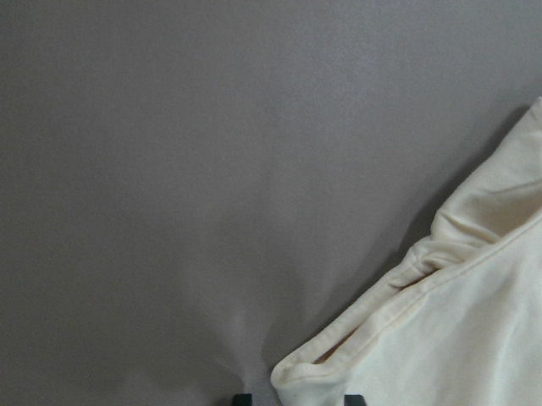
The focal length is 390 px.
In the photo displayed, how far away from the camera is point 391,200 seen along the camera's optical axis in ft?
0.573

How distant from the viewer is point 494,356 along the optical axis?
0.179 metres

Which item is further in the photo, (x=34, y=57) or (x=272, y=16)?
(x=272, y=16)

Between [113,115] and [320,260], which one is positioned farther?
[320,260]

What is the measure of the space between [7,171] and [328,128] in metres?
0.115

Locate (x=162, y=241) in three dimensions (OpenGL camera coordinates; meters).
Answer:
(-0.039, -0.013, -0.140)

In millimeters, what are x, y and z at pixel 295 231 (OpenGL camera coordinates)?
(10, -10, -157)

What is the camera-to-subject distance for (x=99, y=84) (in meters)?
0.134

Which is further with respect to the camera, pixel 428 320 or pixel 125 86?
pixel 428 320

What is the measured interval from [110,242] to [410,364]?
0.132 m

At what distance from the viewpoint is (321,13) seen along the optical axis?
0.159 metres

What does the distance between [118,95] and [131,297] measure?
70 mm

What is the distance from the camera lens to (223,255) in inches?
5.78

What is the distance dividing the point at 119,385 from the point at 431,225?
146mm

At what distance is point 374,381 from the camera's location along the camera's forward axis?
16.3 cm

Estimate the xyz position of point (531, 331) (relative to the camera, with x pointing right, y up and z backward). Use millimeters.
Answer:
(126, -61, -189)

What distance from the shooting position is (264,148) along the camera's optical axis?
15.2 cm

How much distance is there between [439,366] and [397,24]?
0.152 m

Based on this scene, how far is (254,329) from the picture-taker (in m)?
0.152

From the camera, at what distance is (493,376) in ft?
0.587

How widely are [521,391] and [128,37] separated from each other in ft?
0.767
